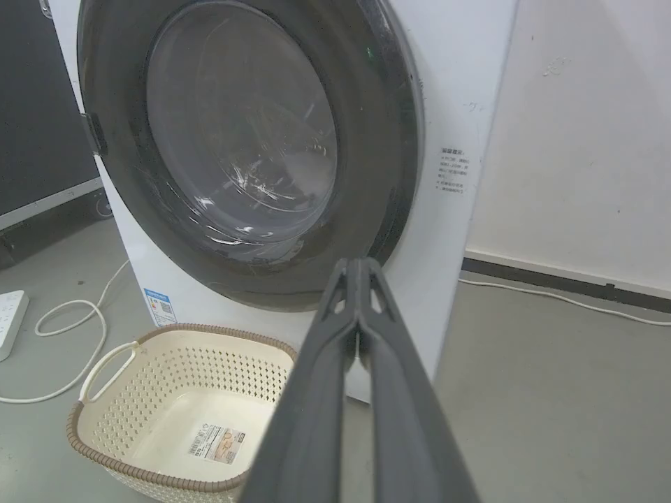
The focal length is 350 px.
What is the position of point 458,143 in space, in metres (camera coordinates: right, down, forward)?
(0.124, -0.109, 0.340)

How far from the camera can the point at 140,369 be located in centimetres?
59.0

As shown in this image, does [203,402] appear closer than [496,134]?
Yes

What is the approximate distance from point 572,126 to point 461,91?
589 mm

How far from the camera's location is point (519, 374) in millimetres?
696

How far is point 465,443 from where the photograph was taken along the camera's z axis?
0.578 meters

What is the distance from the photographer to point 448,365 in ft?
2.380

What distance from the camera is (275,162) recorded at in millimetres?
494

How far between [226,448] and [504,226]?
0.815 m

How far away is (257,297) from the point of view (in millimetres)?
515

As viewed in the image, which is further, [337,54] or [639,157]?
[639,157]

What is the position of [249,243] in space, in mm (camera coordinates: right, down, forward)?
(-129, -12, 515)

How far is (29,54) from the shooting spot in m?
0.935

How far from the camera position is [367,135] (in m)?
0.339

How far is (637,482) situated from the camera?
0.507 meters

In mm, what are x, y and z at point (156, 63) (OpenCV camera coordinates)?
(-240, -252, 457)

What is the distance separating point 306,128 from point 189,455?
0.550 meters

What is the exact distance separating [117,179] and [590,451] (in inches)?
35.56

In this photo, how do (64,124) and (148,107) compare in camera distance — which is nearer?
(148,107)

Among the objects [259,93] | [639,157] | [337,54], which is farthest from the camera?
[639,157]

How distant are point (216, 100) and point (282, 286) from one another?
0.275m

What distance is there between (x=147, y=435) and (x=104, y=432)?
94 mm

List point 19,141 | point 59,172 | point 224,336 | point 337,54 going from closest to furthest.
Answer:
1. point 337,54
2. point 224,336
3. point 19,141
4. point 59,172
